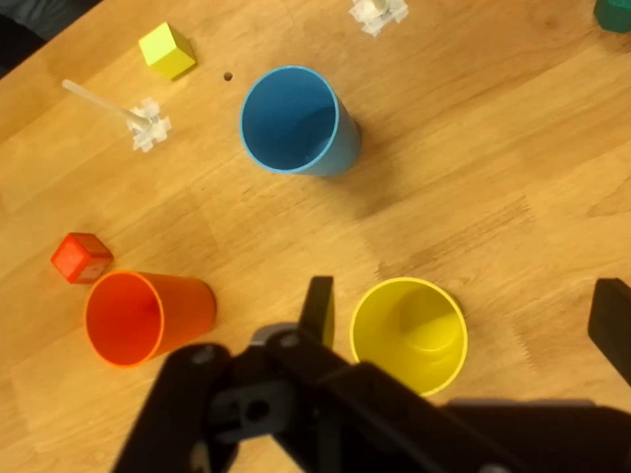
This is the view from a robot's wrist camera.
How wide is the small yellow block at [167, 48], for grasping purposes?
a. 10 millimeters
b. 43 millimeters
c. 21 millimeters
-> b
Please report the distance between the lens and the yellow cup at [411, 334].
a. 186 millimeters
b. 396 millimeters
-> b
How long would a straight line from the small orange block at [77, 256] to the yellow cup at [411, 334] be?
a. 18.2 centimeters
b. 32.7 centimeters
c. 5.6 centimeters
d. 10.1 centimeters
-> b
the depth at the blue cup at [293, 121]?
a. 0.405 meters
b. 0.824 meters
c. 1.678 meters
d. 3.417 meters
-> a
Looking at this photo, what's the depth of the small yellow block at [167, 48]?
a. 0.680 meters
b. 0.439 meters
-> b
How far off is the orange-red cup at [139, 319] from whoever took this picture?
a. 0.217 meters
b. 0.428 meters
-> b
